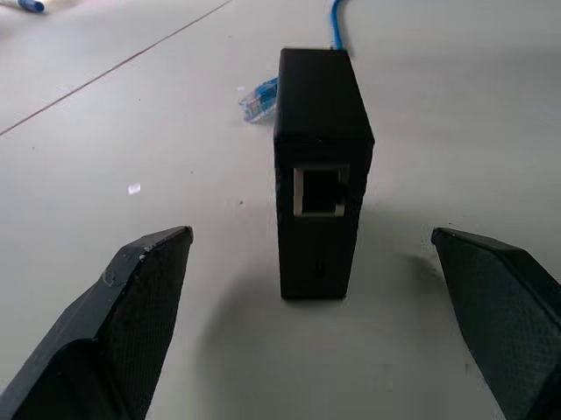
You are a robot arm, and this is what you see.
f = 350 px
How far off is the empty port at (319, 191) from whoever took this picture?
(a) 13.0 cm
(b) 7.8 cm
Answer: b
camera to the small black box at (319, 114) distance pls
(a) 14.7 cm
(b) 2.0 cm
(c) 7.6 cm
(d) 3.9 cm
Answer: c
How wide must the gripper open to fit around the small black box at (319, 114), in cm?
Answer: 2.0 cm
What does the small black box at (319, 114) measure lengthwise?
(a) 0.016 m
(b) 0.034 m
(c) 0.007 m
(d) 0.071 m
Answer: d
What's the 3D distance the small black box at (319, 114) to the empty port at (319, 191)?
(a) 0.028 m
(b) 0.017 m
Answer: b
